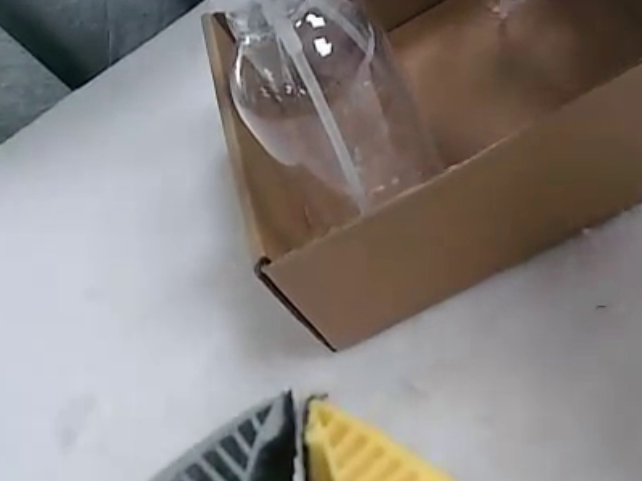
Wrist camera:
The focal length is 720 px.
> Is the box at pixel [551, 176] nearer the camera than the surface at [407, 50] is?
Yep
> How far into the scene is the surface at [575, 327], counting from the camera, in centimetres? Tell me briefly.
The surface at [575, 327] sits about 21.1 centimetres away.
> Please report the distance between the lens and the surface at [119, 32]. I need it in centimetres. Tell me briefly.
That's 48.6 centimetres.
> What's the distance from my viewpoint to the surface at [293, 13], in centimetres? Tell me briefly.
The depth is 18.9 centimetres.
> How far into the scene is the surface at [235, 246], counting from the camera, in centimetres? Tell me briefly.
The camera is 31.2 centimetres from the surface at [235, 246].
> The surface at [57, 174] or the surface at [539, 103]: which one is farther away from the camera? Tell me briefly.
That would be the surface at [57, 174].
